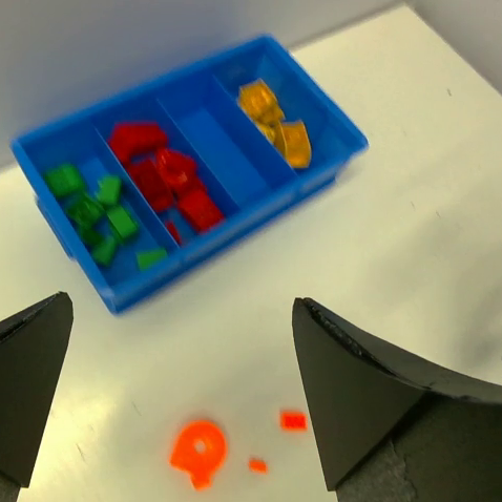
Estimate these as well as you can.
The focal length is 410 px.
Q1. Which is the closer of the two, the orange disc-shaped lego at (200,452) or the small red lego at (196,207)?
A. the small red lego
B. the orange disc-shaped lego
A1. B

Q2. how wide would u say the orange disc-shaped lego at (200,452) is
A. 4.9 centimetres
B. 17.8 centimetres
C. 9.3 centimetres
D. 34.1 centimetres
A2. A

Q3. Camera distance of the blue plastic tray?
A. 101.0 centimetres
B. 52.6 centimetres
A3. B

